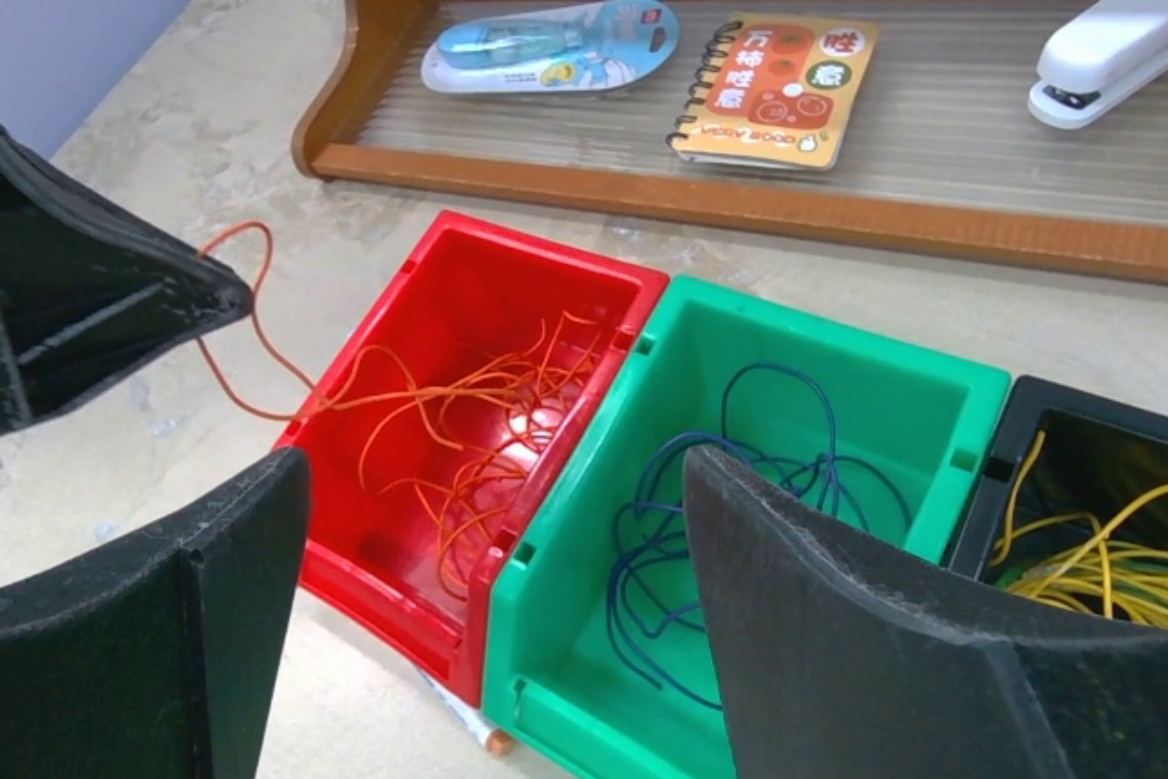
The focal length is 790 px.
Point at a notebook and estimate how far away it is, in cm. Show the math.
Position in the image: (771, 89)
Edge pixels: (692, 84), (856, 99)
Span in pixels = √((856 - 692)² + (99 - 84)²) = 165 px
Real span ≈ 8.3 cm
Depth = focal length × real span / span in pixels = 790 × 8.3 / 165 = 39.7 cm
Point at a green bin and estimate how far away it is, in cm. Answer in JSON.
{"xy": [807, 326], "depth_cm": 28.0}
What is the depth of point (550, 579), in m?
0.282
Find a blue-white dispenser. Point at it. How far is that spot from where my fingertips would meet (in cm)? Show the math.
Where the fingertips would meet: at (494, 461), depth ≈ 15.0 cm
Blue-white dispenser: at (554, 44), depth ≈ 48.6 cm
Forward = object depth - fingertip depth = 48.6 - 15.0 = 33.6 cm
Right of the fingertips ≈ 3.3 cm
Down from the fingertips ≈ -22.5 cm
Total distance = √(forward² + right² + down²) = √(33.6² + 3.3² + (-22.5)²) = 40.6 cm
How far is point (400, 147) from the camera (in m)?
0.507
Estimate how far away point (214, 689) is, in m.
0.100
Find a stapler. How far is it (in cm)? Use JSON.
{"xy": [1150, 24], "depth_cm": 32.0}
